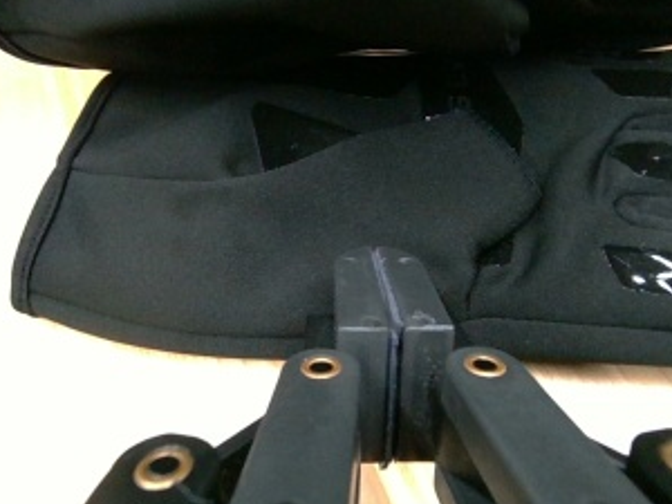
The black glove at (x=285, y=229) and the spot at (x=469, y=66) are 0.102 meters apart.
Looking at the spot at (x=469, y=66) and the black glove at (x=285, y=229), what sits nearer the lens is the black glove at (x=285, y=229).
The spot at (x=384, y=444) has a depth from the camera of 0.079 meters.
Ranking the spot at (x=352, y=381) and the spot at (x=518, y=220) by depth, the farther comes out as the spot at (x=518, y=220).
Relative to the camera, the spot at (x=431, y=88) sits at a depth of 0.175 meters.
